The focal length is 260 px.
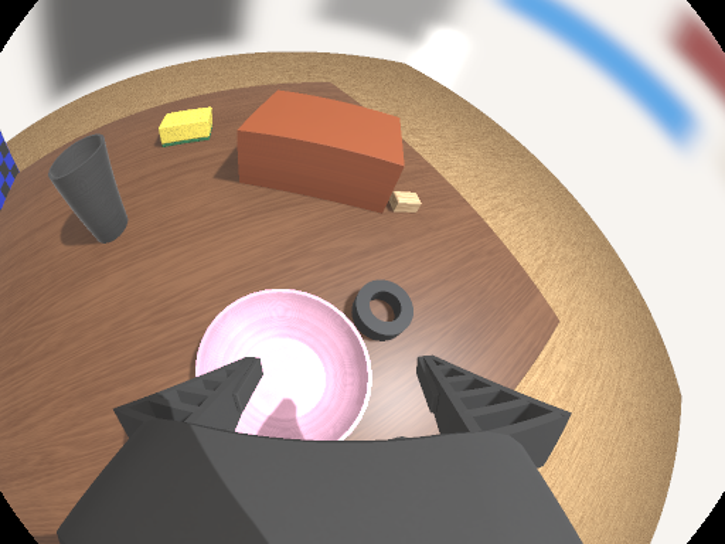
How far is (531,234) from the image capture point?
1978 mm

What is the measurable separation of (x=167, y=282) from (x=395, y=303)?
0.771 feet

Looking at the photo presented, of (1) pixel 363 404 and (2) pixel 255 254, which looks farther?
(2) pixel 255 254

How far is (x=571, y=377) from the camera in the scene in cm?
128.2

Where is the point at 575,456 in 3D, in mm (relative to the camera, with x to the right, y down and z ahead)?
(1343, 1165, 971)

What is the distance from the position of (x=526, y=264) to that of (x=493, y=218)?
0.444 meters

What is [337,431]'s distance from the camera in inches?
6.60

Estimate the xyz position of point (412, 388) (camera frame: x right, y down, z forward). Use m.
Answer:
(0.048, 0.110, 0.229)

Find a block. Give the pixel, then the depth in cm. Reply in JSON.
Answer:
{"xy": [404, 201], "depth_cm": 33.7}

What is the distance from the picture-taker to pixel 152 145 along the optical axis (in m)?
0.307

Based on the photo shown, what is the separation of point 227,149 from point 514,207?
245.7 centimetres

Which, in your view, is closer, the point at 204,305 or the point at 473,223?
the point at 204,305

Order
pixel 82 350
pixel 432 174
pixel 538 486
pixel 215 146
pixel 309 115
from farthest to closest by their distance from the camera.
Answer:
pixel 432 174, pixel 215 146, pixel 309 115, pixel 82 350, pixel 538 486

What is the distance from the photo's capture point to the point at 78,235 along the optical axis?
0.196 metres

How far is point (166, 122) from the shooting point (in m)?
0.288

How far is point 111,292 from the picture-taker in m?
0.186

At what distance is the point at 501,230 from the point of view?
1845mm

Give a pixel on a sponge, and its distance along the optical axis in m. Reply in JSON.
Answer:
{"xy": [186, 126], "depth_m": 0.302}

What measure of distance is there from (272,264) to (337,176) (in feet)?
0.418

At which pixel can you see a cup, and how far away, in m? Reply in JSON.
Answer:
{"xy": [91, 187], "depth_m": 0.148}

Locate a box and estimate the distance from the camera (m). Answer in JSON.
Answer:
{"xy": [322, 150], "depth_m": 0.267}

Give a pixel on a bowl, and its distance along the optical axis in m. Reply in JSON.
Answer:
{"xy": [296, 364], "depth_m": 0.211}
